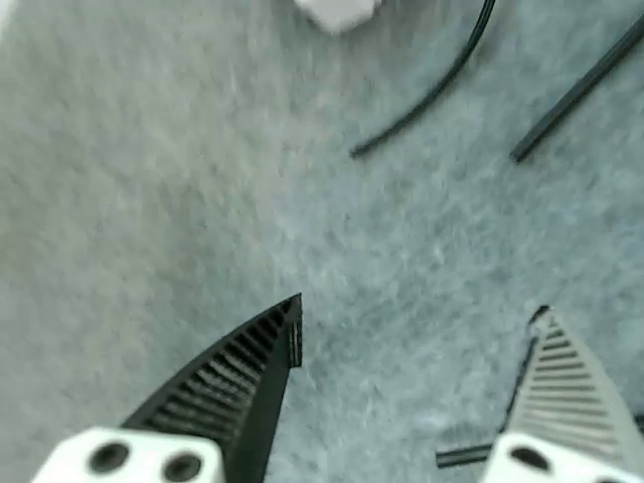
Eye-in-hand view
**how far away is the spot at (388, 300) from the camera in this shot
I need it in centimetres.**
17.9 centimetres

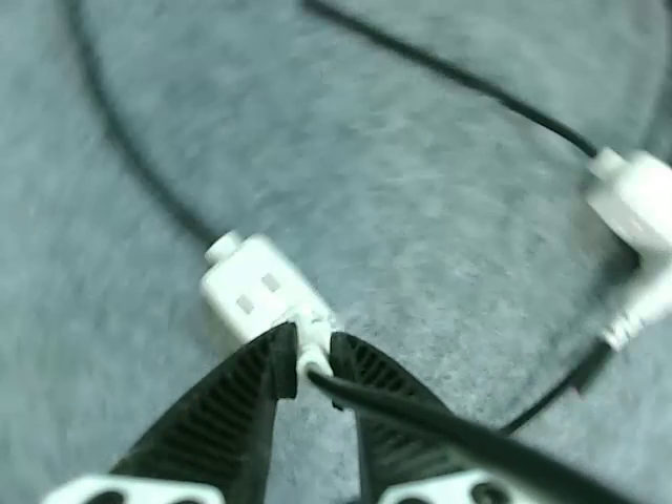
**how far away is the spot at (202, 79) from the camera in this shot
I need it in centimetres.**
18.4 centimetres

